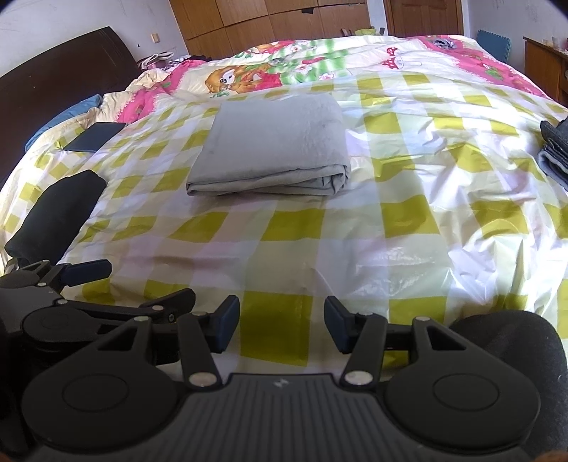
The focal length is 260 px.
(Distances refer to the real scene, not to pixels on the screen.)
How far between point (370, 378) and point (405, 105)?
46.4 centimetres

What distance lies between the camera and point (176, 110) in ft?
2.068

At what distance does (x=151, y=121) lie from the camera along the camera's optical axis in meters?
0.672

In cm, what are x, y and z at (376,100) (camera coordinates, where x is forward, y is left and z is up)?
(42.1, -18.1, 26.1)

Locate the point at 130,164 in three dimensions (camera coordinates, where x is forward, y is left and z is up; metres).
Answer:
(0.473, 0.313, 0.157)

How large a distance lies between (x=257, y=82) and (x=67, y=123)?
28.02 inches

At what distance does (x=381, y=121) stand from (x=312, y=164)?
0.186 meters

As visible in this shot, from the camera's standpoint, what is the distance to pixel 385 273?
0.607 feet

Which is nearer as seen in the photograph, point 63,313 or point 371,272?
point 63,313

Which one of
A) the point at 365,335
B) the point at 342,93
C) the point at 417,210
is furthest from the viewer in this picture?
the point at 342,93

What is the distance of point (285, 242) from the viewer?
0.756ft

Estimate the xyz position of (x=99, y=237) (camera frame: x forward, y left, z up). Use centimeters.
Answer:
(32.5, 26.6, 0.4)

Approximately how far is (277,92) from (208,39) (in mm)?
2057

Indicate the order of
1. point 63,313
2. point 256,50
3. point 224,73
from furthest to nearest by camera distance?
point 256,50, point 224,73, point 63,313

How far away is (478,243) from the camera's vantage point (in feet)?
0.612

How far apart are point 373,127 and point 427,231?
23.5cm

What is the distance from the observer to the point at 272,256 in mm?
219

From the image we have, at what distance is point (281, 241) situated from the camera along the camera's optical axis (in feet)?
0.765

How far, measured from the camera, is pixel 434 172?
0.266 m

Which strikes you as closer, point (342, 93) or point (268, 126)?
point (268, 126)

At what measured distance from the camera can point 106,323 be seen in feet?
0.356

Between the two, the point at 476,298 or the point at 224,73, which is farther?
the point at 224,73

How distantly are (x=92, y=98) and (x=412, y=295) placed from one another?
4.132 ft
